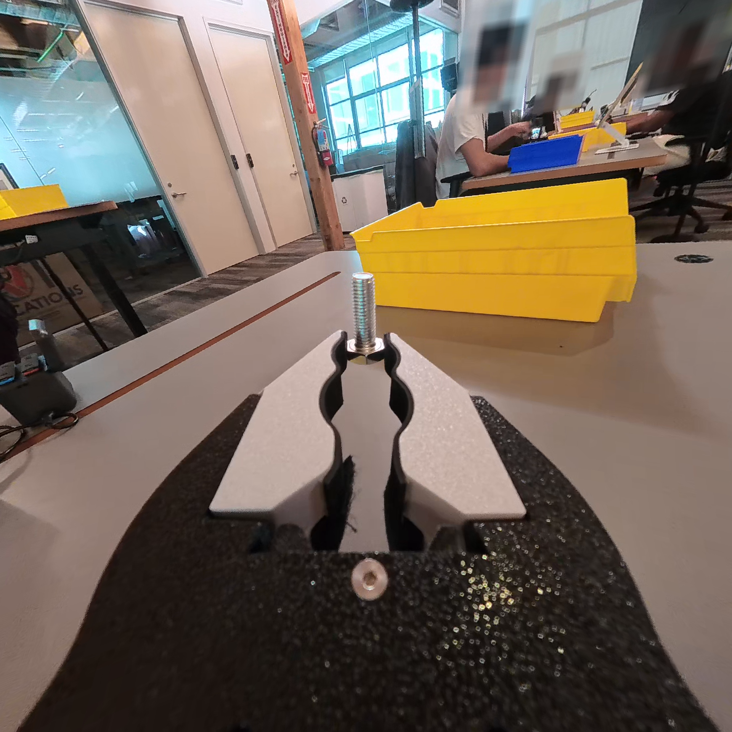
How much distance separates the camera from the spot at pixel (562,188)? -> Maybe 16.1 in.
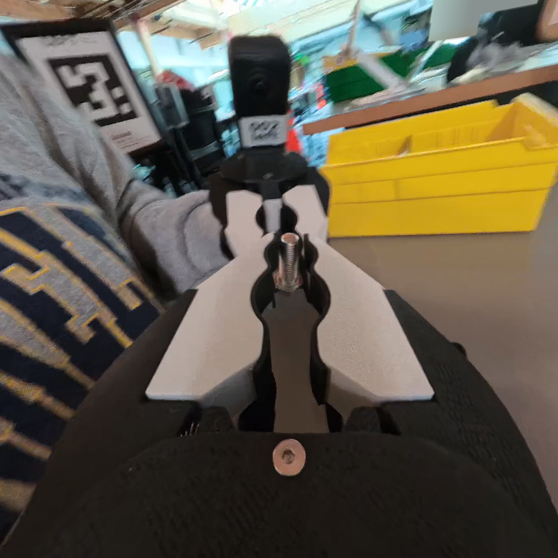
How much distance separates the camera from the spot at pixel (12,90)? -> Maybe 10.3 in.
